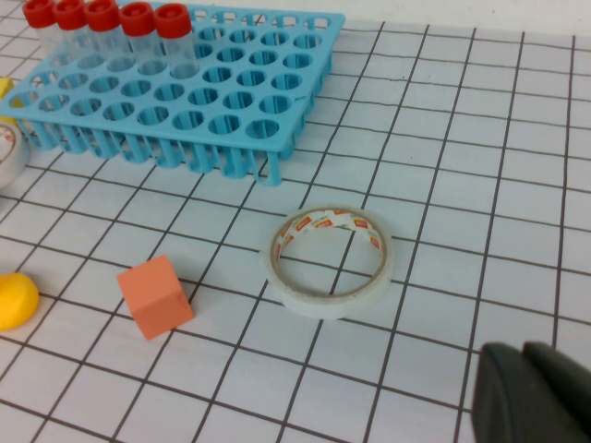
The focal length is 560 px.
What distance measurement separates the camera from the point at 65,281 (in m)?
0.426

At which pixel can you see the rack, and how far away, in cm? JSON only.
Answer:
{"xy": [213, 101], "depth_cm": 50.9}

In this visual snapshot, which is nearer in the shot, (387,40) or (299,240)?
(299,240)

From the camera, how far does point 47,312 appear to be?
409 millimetres

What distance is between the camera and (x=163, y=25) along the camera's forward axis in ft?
1.585

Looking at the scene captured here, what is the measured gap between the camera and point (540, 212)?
0.432m

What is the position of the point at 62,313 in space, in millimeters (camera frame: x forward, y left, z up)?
(407, 164, -62)

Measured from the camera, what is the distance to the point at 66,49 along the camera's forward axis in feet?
1.740

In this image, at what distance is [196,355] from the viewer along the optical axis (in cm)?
37.5

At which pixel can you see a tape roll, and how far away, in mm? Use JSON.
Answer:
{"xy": [331, 260], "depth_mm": 418}

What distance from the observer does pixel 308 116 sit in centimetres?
53.1

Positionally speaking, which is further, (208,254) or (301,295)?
(208,254)

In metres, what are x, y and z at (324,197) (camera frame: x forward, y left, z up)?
(0.461, -0.030, 0.026)

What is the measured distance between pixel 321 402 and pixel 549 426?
0.278 m

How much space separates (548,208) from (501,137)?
0.086m

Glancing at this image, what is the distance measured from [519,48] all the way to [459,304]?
1.064 feet

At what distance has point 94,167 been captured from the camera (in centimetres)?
50.9

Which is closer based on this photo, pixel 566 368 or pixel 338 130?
pixel 566 368

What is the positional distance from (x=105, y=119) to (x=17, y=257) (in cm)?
13.6
